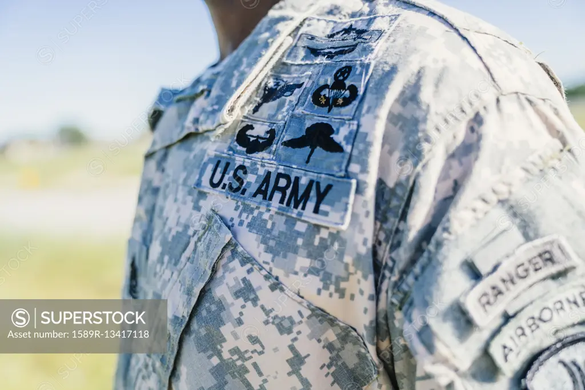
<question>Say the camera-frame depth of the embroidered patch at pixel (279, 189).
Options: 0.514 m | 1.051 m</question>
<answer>0.514 m</answer>
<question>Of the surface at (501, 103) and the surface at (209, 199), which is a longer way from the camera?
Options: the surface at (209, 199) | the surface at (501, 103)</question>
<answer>the surface at (209, 199)</answer>
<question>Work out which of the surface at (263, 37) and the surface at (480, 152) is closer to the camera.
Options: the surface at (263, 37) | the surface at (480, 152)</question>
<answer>the surface at (480, 152)</answer>
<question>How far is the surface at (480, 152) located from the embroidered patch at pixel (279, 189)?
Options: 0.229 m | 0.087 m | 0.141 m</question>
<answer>0.141 m</answer>
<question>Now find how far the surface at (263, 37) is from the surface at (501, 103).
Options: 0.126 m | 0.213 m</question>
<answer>0.213 m</answer>
